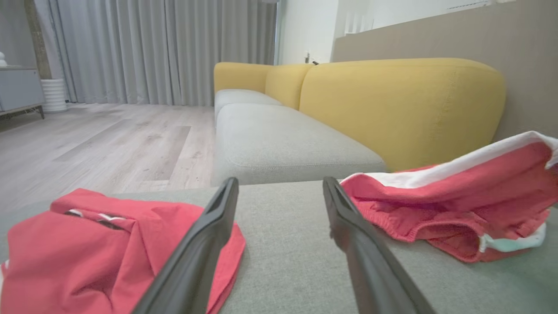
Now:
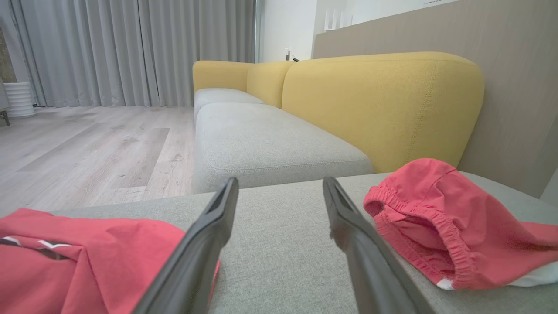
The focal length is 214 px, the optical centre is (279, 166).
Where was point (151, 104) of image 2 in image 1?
[173, 103]
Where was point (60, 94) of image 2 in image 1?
[90, 91]
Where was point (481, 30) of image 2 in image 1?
[505, 37]
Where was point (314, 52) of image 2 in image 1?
[333, 55]
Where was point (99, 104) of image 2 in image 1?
[125, 101]
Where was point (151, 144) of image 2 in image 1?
[173, 141]
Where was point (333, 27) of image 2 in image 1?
[353, 31]
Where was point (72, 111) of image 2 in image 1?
[100, 107]
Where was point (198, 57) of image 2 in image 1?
[219, 59]
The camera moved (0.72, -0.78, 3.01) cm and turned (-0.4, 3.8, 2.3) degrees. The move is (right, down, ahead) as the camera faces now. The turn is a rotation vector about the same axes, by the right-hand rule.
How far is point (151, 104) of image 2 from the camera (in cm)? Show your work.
In image 1: (173, 103)
Lens distortion: small
Corrected for the turn = (173, 103) rotated by (0.4, -3.8, -2.3) degrees = (152, 104)
Shift in x = 152 - 151 = 1 px, too small to triangulate
Estimated depth ≈ 305.2 cm
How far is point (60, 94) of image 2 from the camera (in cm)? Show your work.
In image 1: (90, 91)
Lens distortion: too large to triangulate
Estimated depth ≈ 261.8 cm
